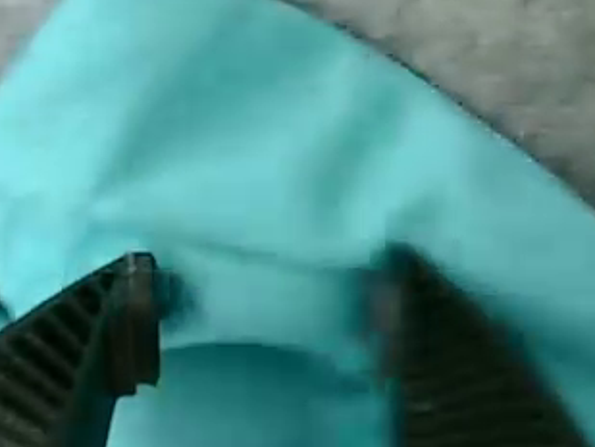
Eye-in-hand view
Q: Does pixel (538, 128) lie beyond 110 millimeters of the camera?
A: yes
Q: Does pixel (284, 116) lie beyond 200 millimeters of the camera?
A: no
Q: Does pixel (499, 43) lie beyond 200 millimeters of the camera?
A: no
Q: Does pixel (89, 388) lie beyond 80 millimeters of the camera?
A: yes
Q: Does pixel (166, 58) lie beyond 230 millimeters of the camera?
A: no
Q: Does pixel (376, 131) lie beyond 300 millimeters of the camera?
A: no
